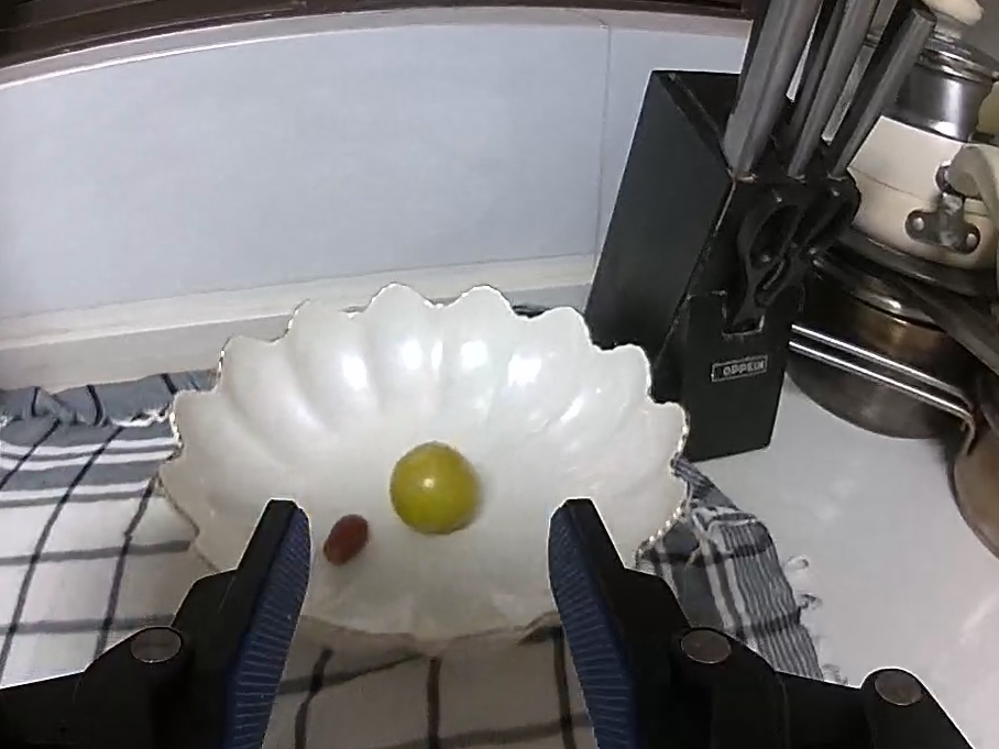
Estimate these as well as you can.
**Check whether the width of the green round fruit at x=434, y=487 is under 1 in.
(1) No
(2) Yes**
(1) No

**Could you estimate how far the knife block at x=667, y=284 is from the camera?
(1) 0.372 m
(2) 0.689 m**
(1) 0.372 m

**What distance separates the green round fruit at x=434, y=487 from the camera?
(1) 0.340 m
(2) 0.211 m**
(1) 0.340 m

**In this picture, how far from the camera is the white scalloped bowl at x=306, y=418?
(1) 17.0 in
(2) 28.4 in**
(1) 17.0 in

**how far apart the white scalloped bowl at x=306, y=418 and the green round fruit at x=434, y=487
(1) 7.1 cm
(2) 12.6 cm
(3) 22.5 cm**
(2) 12.6 cm

